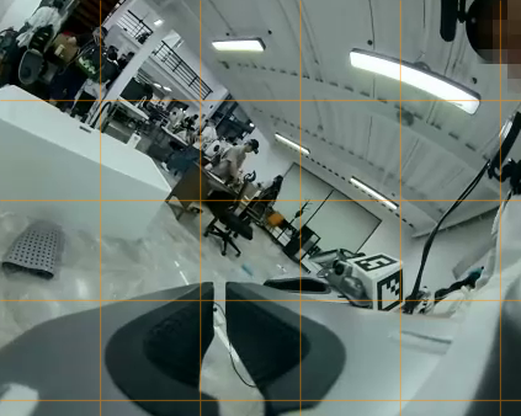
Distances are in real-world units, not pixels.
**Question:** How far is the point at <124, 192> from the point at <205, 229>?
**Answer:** 1.75 m

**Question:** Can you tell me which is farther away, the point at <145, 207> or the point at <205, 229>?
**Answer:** The point at <205, 229>

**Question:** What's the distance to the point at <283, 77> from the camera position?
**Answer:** 2.78 m

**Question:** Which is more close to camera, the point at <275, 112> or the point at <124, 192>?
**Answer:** The point at <124, 192>

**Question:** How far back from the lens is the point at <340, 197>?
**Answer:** 4.61 m

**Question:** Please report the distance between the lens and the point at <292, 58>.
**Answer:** 2.26 m

